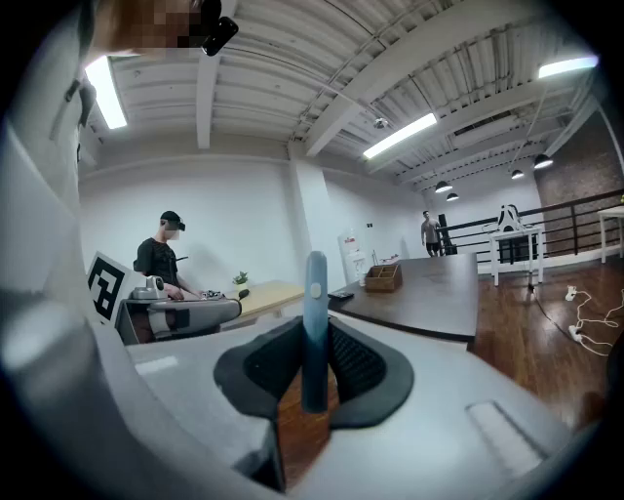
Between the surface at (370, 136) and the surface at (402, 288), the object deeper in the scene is the surface at (370, 136).
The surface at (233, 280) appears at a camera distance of 1.65 m.
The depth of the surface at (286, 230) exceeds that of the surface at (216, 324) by 1.98 m.
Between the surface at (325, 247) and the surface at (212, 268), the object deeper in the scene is the surface at (325, 247).
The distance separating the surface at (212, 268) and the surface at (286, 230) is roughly 1.10 m.
